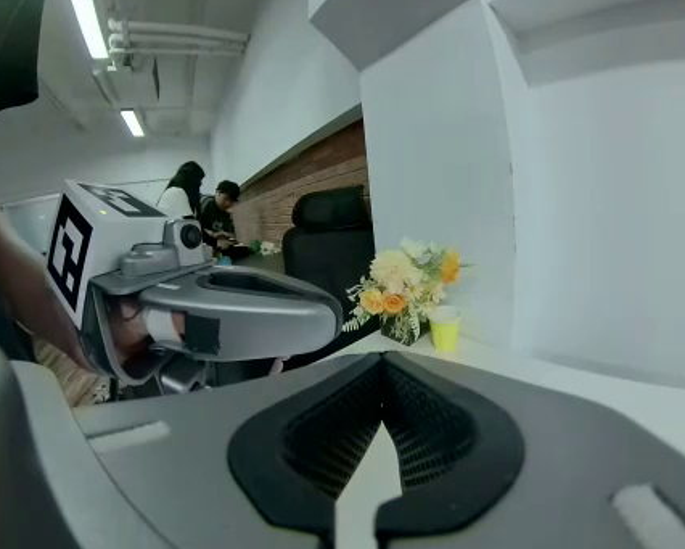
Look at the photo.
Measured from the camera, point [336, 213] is 918 mm away.
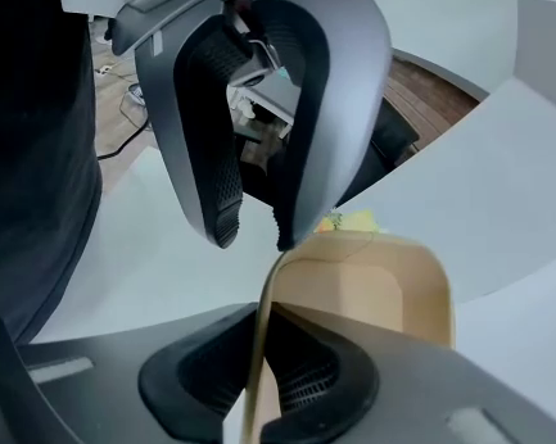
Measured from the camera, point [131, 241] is 310 mm away.
